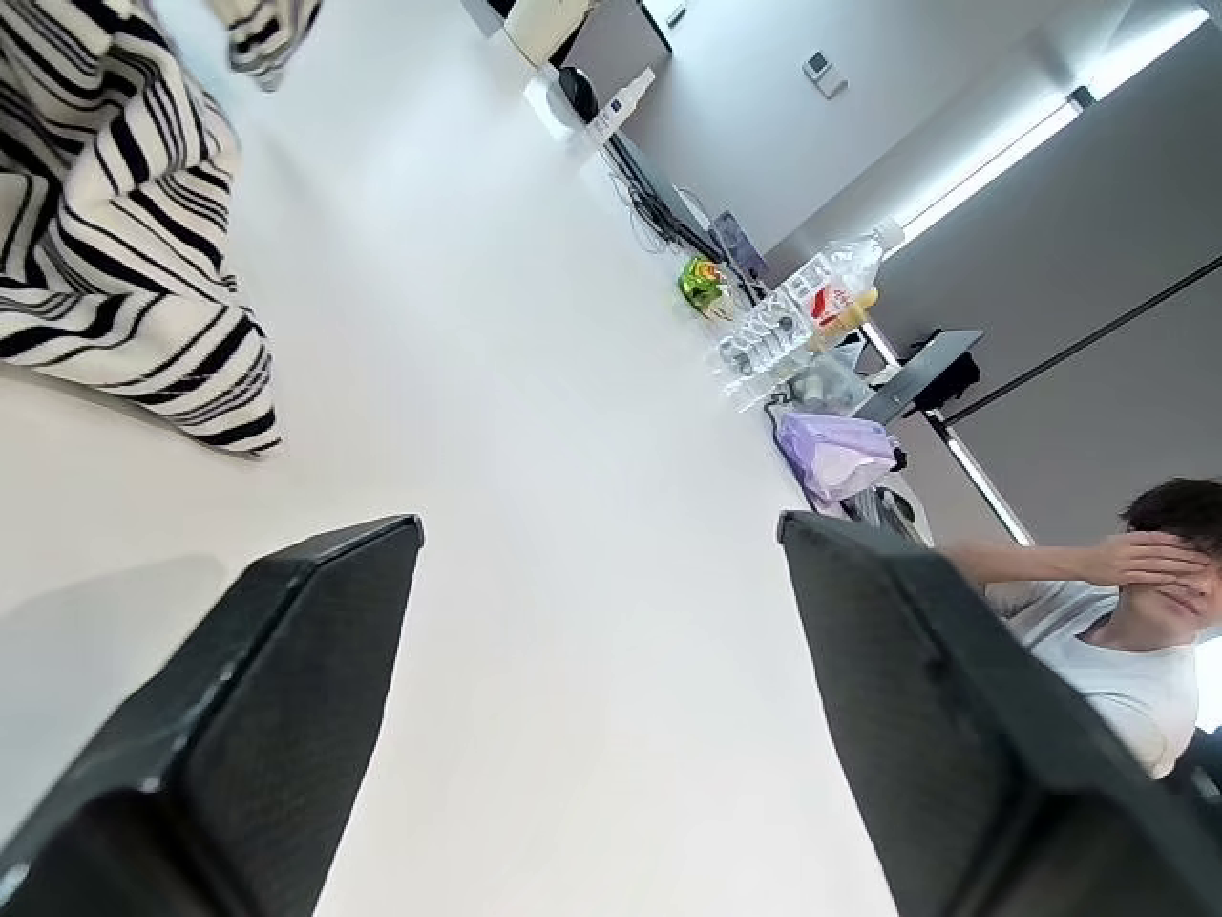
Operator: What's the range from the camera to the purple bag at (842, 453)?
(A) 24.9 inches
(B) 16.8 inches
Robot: A
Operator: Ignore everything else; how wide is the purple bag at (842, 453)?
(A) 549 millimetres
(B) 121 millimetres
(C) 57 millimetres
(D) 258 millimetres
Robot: B
